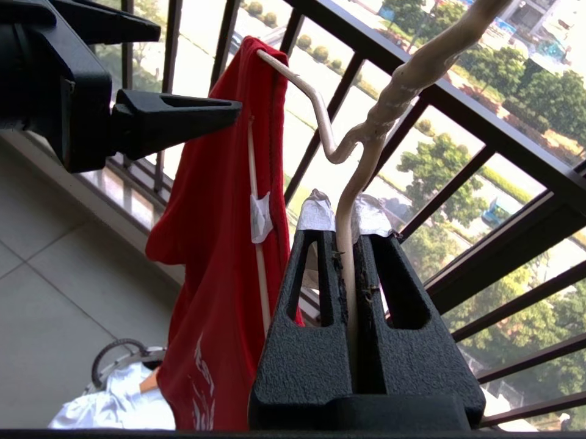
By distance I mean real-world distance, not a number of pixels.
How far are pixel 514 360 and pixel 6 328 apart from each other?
3.758ft

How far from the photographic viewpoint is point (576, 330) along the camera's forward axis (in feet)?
1.98

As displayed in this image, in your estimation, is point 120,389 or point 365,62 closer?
point 365,62

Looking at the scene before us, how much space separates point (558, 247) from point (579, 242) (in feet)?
0.08

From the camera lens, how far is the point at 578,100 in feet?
1.48

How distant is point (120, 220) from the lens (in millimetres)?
1045

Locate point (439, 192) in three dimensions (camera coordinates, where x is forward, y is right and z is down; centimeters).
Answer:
(60.4, 22.3, -4.0)

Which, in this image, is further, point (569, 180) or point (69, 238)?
point (69, 238)

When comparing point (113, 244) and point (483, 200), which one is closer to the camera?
point (483, 200)

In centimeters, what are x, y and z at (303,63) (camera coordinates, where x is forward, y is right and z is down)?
(61.4, 1.6, -23.8)

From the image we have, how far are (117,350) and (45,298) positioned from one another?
1.247ft

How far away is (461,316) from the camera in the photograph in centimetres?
71.6

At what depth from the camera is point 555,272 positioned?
571 millimetres

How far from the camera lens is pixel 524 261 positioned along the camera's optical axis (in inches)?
23.14

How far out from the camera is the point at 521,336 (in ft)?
2.19

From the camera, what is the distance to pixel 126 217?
40.17 inches

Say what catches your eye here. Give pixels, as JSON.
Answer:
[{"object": "hanger", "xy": [397, 91]}]

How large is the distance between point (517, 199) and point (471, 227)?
8.5cm
